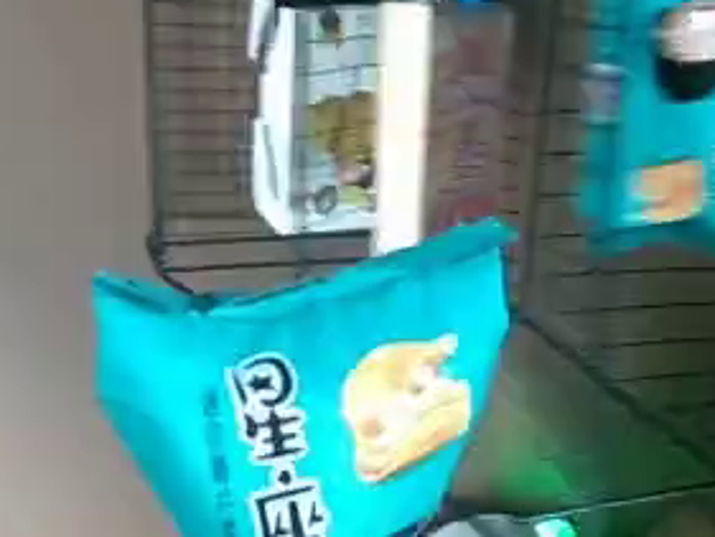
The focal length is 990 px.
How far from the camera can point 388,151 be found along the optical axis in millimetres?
440

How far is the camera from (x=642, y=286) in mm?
742

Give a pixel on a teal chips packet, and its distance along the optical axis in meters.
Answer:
[309,436], 0.125 meters

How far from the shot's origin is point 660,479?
80.7cm

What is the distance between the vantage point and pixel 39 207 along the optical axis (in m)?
0.59

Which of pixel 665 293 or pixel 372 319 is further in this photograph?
pixel 665 293

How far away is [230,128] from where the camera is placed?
613mm

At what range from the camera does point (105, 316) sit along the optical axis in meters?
0.13

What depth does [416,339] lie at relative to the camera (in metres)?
0.13

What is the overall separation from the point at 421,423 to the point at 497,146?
14.38 inches

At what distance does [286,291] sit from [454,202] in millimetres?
338

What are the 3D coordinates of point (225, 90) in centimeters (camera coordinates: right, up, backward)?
(-8.0, 10.8, -60.5)

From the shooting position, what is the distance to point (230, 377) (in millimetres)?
122

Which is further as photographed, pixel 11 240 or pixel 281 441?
pixel 11 240

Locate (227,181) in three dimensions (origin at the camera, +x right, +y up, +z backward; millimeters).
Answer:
(-81, 54, -622)

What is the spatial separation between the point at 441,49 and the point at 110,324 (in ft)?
1.06

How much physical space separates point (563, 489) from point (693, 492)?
126 millimetres
